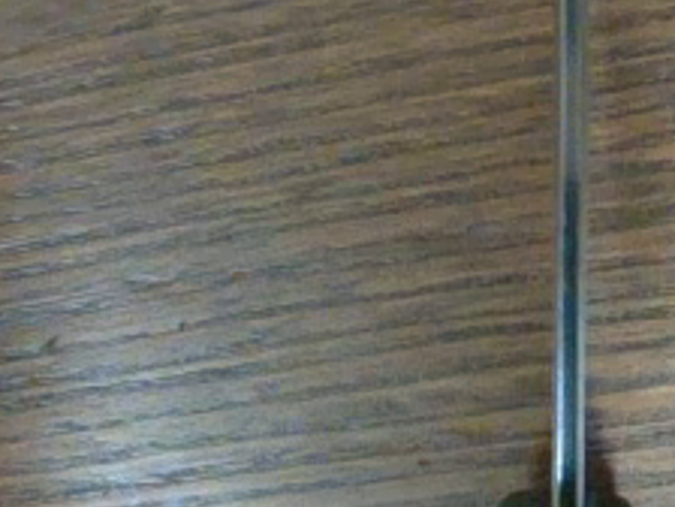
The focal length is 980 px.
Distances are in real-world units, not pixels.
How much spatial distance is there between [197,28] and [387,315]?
0.031 m

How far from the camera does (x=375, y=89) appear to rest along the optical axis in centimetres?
8.8

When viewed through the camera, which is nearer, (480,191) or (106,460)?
(480,191)

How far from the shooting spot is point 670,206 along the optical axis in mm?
83

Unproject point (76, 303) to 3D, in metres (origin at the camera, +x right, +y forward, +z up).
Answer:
(-0.024, 0.104, -0.005)

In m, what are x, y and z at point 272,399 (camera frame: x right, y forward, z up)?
(-0.006, 0.101, -0.014)

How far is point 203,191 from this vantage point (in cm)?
9.6

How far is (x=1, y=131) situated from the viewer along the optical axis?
9.9 cm

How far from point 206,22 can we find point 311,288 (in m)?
0.026

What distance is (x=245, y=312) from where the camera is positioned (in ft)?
0.324

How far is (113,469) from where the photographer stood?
10.9cm

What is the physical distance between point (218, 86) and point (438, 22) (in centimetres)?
2.1

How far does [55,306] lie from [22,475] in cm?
2.0

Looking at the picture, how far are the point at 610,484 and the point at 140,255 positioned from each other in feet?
0.165

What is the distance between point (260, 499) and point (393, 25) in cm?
5.1

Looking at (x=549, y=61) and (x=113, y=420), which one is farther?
(x=113, y=420)

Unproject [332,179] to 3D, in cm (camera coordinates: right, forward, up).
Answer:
(0.0, 9.2, 0.7)

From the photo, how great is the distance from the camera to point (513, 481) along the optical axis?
0.097 metres

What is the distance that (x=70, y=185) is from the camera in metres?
0.099

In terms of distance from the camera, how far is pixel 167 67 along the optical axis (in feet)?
0.304
